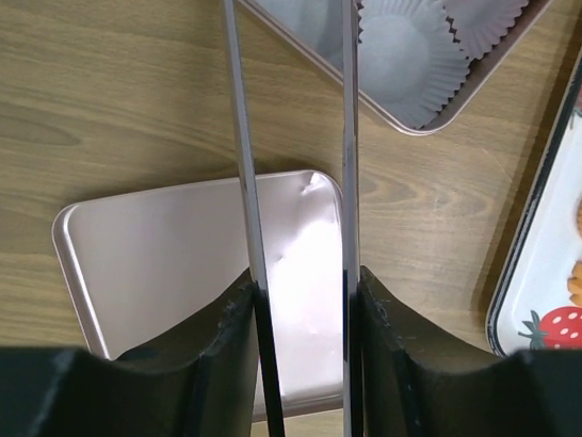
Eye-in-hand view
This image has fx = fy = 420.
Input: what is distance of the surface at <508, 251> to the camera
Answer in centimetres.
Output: 27.2 cm from the camera.
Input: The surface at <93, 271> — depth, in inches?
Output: Roughly 11.3 in from the viewpoint.
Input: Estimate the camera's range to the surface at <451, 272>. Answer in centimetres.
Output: About 29.1 cm.
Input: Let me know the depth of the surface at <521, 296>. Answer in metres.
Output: It's about 0.292 m away.
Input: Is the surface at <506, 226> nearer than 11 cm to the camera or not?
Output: no
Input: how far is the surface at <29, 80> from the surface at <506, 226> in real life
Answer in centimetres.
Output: My estimate is 31.7 cm.
